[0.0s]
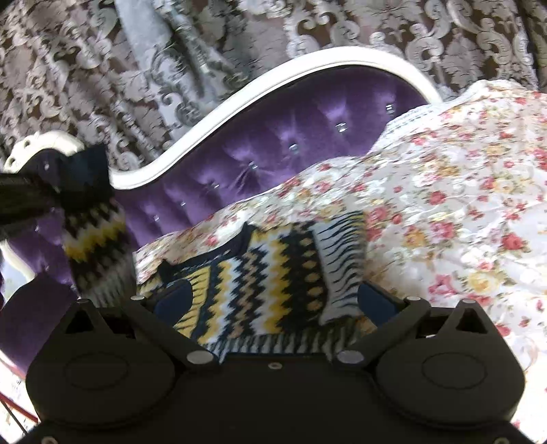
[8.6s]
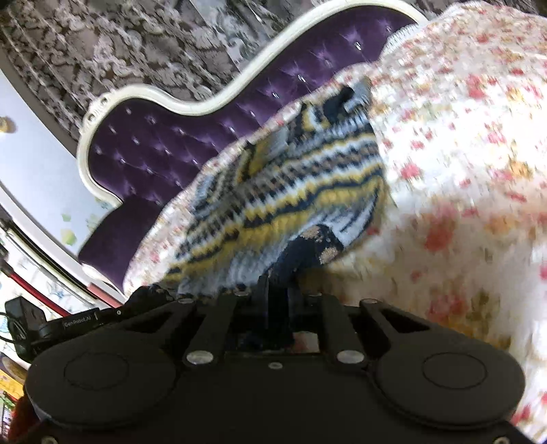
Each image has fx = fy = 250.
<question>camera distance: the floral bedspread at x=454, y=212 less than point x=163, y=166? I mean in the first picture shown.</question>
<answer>Yep</answer>
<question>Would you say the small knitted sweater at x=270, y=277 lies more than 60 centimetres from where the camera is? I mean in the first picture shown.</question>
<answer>Nope</answer>
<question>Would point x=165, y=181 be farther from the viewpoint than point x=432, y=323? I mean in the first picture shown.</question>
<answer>Yep</answer>
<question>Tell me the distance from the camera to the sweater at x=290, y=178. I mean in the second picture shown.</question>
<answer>Approx. 30.8 centimetres</answer>
